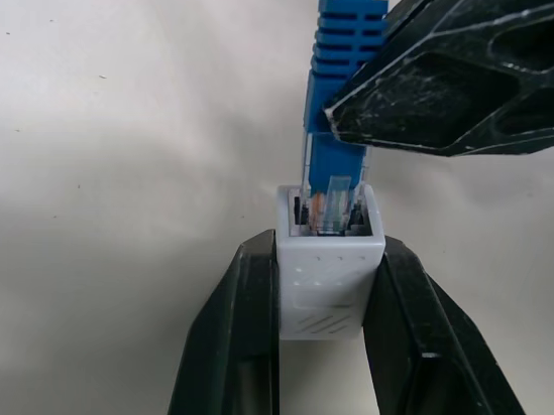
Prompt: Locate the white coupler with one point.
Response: (330, 282)

